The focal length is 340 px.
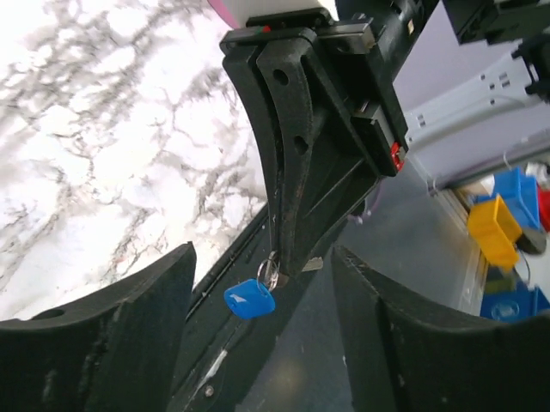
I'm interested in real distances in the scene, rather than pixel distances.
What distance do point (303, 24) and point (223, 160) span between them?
1.269ft

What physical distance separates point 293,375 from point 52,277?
1.104 ft

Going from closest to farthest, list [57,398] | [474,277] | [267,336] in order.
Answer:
[57,398], [267,336], [474,277]

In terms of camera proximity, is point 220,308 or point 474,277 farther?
point 474,277

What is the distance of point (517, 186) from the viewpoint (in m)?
0.936

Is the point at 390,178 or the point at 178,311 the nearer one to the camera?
the point at 178,311

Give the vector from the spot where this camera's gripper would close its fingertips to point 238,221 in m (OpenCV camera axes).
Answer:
(-0.051, -0.002, 0.354)

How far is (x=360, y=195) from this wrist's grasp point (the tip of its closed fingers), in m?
0.079

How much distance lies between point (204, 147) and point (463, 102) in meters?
0.361

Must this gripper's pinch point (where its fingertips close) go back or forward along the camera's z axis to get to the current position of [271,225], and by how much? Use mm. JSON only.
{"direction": "forward", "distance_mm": 40}

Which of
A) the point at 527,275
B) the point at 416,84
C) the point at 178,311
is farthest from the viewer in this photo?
the point at 527,275

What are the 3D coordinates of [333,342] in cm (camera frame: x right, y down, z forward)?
(9.2, 21.4, 54.4)

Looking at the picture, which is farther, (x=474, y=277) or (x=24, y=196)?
(x=474, y=277)

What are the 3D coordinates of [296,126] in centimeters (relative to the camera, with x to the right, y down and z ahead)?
(0.9, -3.8, 15.4)

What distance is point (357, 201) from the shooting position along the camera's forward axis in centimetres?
19.8

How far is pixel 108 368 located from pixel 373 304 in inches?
2.54

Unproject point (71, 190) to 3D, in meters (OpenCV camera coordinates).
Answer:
(-0.234, -0.023, 0.381)

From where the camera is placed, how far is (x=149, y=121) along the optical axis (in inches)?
18.17

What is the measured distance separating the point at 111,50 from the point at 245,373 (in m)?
0.473

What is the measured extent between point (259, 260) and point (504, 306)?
220.3cm

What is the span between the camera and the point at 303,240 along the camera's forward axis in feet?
0.624

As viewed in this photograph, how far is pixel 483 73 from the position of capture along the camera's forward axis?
1.366 feet

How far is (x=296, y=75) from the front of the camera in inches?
5.27

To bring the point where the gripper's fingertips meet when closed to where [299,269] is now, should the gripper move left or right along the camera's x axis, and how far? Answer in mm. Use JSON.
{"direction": "right", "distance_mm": 19}

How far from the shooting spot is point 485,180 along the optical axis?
0.913 metres

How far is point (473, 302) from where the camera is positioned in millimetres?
841

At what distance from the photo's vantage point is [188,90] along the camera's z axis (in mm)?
514
